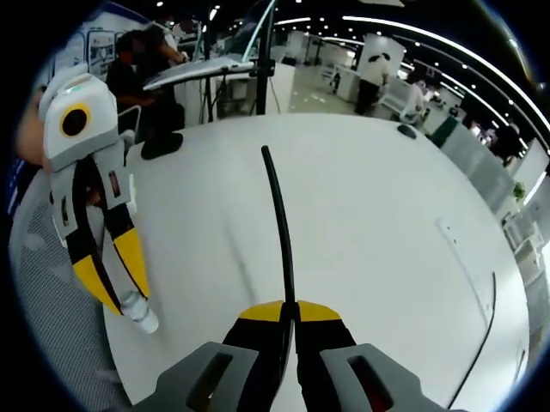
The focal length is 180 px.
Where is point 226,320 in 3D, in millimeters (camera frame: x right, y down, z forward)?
(-56, 107, 151)

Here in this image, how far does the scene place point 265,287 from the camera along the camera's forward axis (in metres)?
0.180

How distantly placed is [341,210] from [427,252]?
17.5 cm

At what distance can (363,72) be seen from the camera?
2.171 meters

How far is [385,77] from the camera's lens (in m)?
1.972

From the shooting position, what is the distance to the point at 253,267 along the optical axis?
0.192 meters

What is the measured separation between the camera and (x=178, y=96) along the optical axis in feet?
3.580

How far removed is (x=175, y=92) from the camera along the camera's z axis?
3.515ft

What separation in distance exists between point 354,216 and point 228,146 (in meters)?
0.264

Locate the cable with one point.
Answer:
[281, 215]

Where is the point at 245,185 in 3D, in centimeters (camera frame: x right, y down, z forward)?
(-5.7, -4.1, 26.7)

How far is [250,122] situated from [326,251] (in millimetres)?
357

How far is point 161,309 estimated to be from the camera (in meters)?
0.142

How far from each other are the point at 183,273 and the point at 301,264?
135 millimetres

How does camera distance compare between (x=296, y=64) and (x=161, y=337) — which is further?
(x=296, y=64)

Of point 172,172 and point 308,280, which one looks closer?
point 308,280

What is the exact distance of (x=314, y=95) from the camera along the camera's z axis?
3130 millimetres

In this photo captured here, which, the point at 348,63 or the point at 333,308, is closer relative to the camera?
the point at 333,308

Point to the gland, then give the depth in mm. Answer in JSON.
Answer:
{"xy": [142, 314], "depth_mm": 81}
